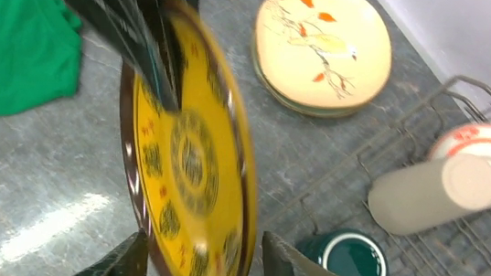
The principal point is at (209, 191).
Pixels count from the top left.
Assuming camera axes x right, y down, z forward, what's the position vector of the beige cup with respect to the gripper fingertips, in centimetres? (23.3, -1.2, 25.2)
If the gripper had to move its fingertip point to the dark green mug, what x, y, z displacement in centimetres along the camera axes (x right, y down, z forward) would that be? (14.6, 4.3, 22.6)
